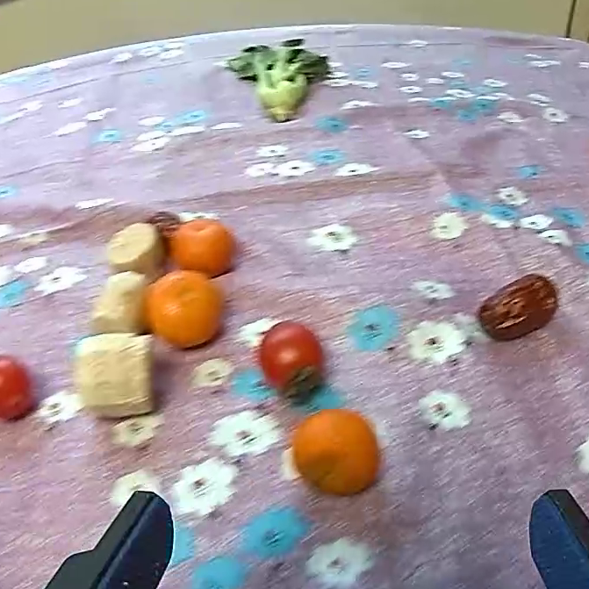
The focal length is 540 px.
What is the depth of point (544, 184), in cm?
36.1
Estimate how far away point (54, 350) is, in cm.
24.5
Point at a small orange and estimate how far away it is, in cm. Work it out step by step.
Pixel: (334, 444)
Opposite edges: (292, 455), (379, 448)
Apparent size = √((379 - 292)² + (455 - 448)²) = 87 px
True size ≈ 3.2 cm
Depth = focal length · true size / apparent size = 540 · 3.2 / 87 = 19.9 cm
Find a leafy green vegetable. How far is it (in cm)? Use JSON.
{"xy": [281, 72], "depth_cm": 44.2}
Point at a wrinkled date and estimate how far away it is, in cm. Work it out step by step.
Pixel: (520, 305)
Opposite edges: (507, 284), (531, 332)
Apparent size = √((531 - 507)² + (332 - 284)²) = 54 px
True size ≈ 2.5 cm
Depth = focal length · true size / apparent size = 540 · 2.5 / 54 = 25.0 cm
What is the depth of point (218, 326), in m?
0.248
